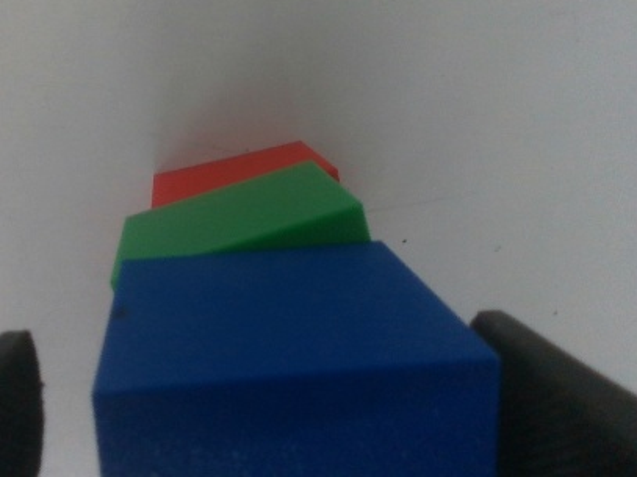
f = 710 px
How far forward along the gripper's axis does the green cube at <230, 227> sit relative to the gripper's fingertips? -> 1.8 inches
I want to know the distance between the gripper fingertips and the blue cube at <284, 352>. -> 0.6 inches
